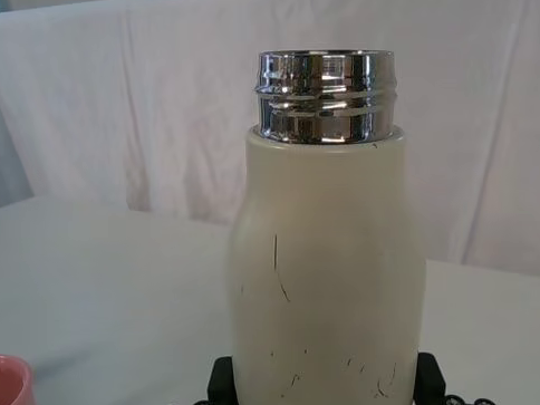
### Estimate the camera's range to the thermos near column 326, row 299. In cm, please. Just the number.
12

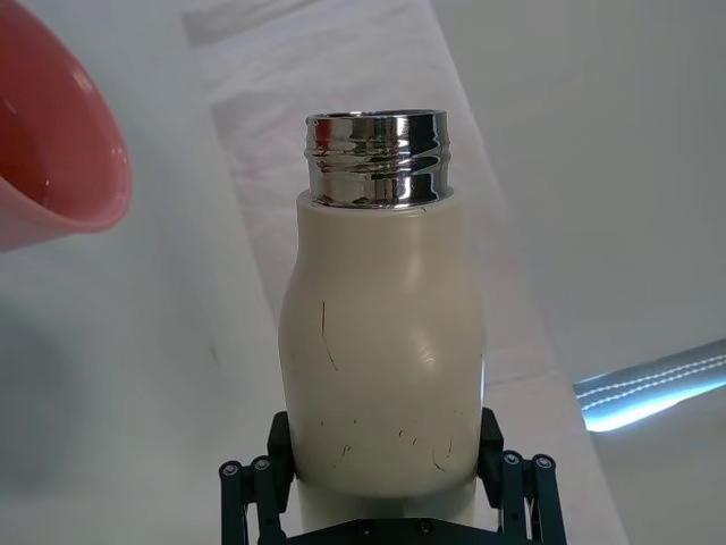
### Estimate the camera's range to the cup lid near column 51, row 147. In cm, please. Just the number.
14

